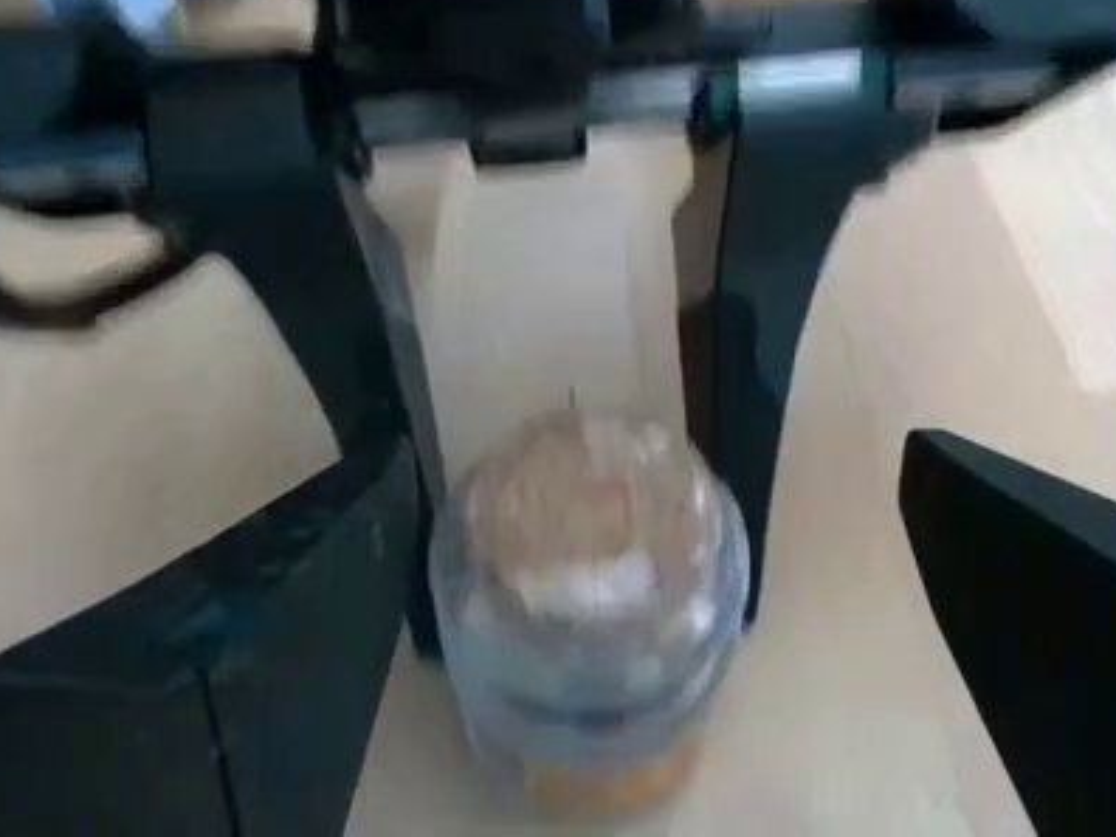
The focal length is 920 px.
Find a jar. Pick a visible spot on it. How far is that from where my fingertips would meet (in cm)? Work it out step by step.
Where the fingertips would meet: at (656, 488), depth: about 10.9 cm
Jar: at (590, 567), depth: about 10.7 cm
Ahead = object depth - fingertip depth = 10.7 - 10.9 = -0.2 cm
Right of the fingertips: about -0.8 cm
Down from the fingertips: about 0.9 cm
Distance = sqrt(ahead^2 + right^2 + down^2) = sqrt((-0.2)^2 + (-0.8)^2 + 0.9^2) = 1.2 cm
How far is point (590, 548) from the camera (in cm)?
10.8
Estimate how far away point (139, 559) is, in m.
0.169
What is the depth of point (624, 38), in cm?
13.2
